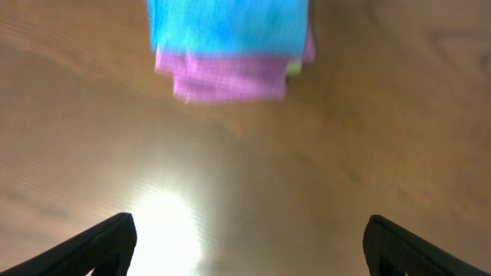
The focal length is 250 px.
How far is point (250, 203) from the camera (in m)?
0.362
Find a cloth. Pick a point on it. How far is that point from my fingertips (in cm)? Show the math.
Where the fingertips would meet: pixel (244, 226), depth ≈ 9.5 cm
Cloth: pixel (202, 27), depth ≈ 26.1 cm
Ahead = object depth - fingertip depth = 26.1 - 9.5 = 16.6 cm
Right of the fingertips ≈ -4.7 cm
Down from the fingertips ≈ -15.1 cm
Total distance = √(ahead² + right² + down²) = √(16.6² + (-4.7)² + (-15.1)²) = 22.9 cm
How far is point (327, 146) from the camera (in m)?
0.369
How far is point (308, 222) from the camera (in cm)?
37.0
